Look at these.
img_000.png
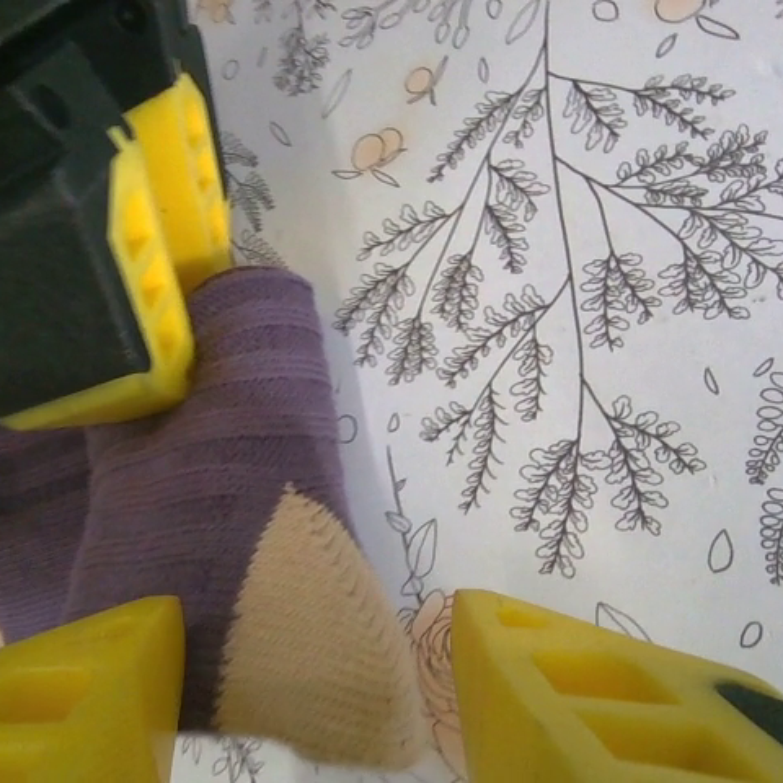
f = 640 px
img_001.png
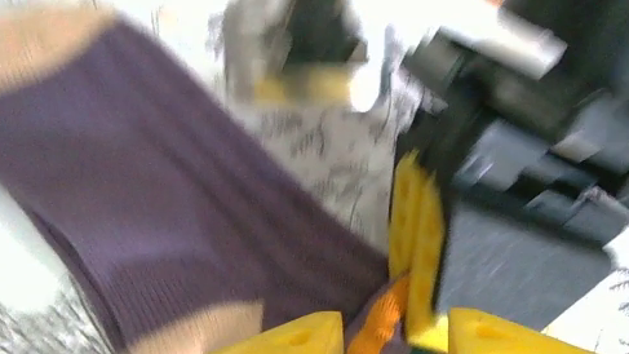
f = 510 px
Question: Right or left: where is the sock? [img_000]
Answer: left

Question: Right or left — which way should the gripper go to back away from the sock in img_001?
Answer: right

